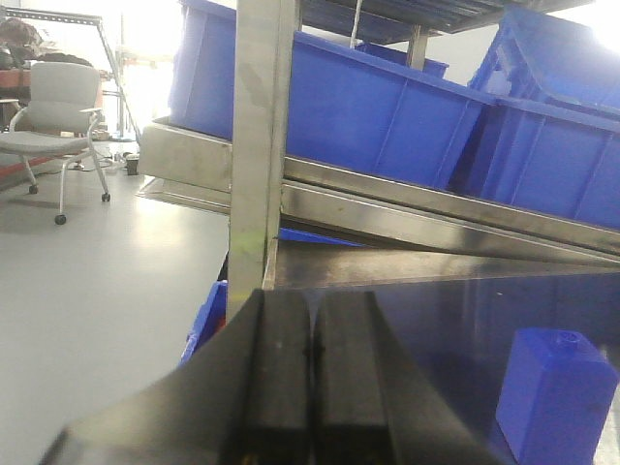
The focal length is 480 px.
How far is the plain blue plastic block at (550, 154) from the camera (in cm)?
66.7
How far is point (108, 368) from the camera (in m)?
1.427
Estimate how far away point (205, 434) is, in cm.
6.2
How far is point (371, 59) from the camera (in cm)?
66.5
